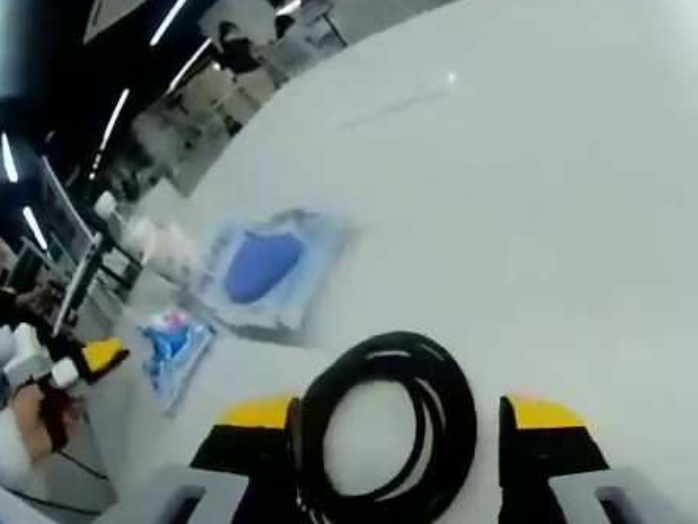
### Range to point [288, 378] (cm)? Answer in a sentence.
I'd say 21.9 cm.

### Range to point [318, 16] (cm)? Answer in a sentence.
I'd say 285.5 cm.

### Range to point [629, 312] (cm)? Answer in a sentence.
I'd say 10.9 cm.

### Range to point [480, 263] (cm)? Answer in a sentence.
I'd say 17.9 cm.

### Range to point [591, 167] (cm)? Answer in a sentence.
I'd say 16.3 cm.

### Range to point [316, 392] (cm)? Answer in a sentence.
I'd say 18.9 cm.

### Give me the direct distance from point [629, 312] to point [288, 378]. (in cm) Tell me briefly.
Around 20.9 cm, point to point.

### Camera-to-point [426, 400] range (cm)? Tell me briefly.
Looks like 14.9 cm.

